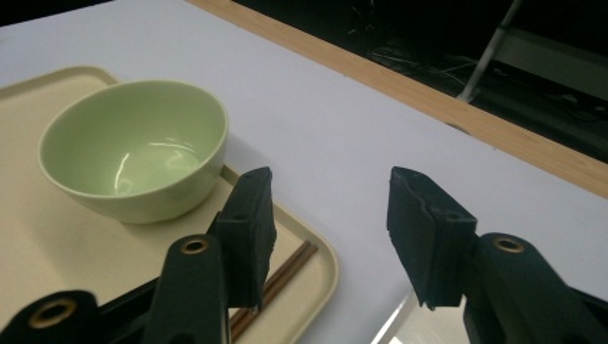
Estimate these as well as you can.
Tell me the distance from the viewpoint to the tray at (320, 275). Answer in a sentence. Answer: Seen from the camera, the tray at (320, 275) lies at a depth of 22.0 centimetres.
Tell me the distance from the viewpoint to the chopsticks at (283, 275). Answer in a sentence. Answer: Seen from the camera, the chopsticks at (283, 275) lies at a depth of 21.3 centimetres.
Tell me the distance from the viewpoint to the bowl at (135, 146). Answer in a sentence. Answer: Seen from the camera, the bowl at (135, 146) lies at a depth of 27.9 centimetres.
